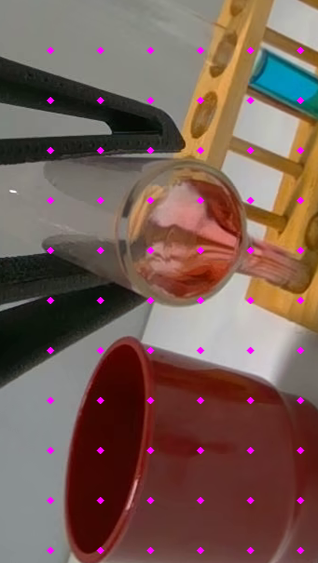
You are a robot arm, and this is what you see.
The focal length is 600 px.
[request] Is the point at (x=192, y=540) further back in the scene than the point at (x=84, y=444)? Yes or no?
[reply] No.
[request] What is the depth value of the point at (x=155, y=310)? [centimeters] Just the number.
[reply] 47.8
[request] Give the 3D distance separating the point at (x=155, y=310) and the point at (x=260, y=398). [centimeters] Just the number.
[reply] 22.6
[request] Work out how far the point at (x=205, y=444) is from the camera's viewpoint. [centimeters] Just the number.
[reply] 23.1
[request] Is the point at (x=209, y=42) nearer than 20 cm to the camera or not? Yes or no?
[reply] No.
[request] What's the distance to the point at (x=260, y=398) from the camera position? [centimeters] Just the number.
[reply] 25.8
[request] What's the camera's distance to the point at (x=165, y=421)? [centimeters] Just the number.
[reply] 22.6
